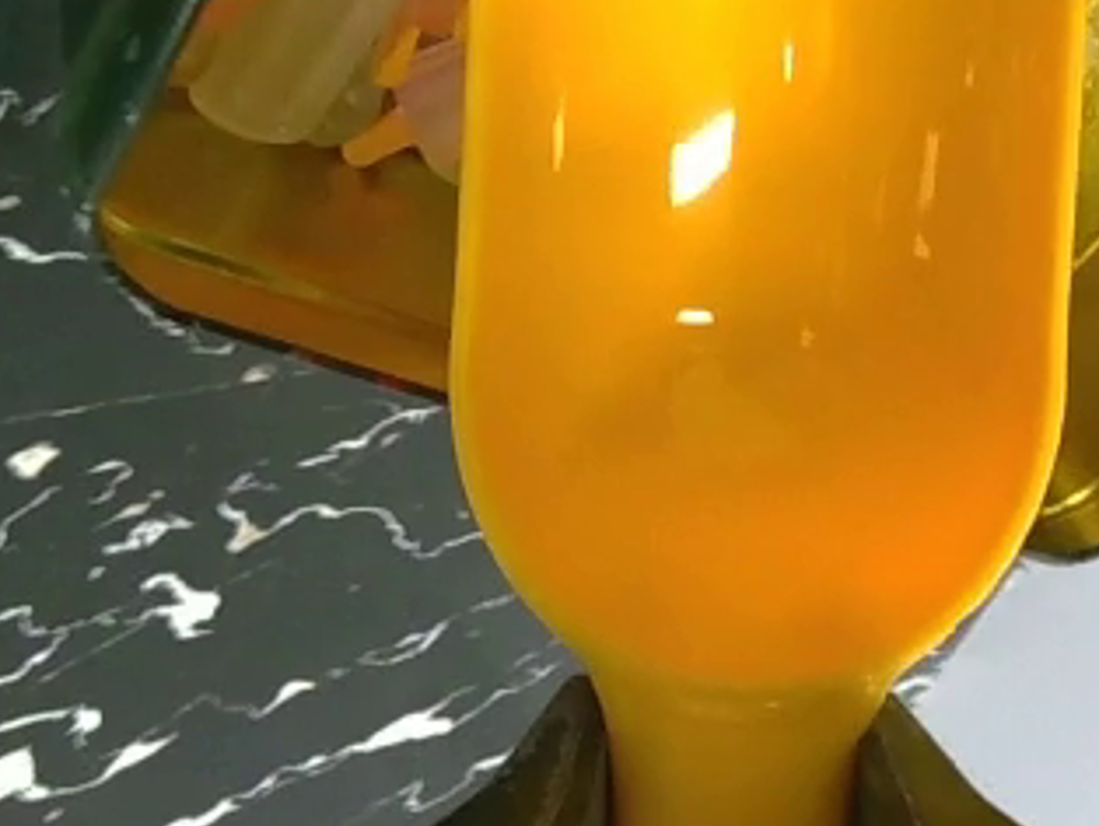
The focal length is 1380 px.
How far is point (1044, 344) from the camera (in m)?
0.12
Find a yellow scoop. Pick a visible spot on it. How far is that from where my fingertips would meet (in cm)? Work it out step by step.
Where the fingertips would meet: at (729, 701), depth ≈ 14.9 cm
Yellow scoop: at (775, 19), depth ≈ 10.4 cm
Forward = object depth - fingertip depth = 10.4 - 14.9 = -4.5 cm
Right of the fingertips ≈ 0.4 cm
Down from the fingertips ≈ -5.8 cm
Straight-line distance = sqrt(forward^2 + right^2 + down^2) = sqrt((-4.5)^2 + 0.4^2 + (-5.8)^2) = 7.4 cm
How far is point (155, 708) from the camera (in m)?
0.27
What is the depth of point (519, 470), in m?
0.11
